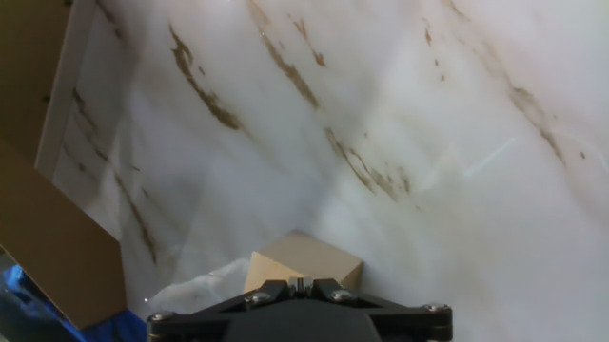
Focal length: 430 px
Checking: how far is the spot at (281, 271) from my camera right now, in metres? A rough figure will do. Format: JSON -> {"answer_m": 0.27}
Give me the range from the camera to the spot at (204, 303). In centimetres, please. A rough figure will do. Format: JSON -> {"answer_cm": 38}
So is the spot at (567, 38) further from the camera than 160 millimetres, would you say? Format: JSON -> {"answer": true}
